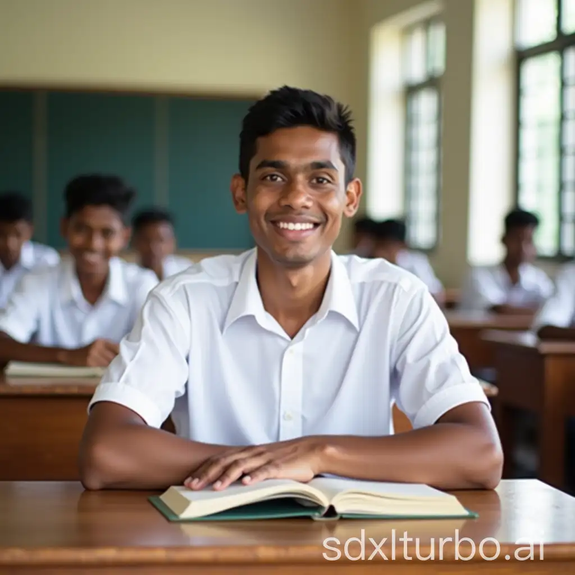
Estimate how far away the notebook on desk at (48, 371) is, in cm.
277.7
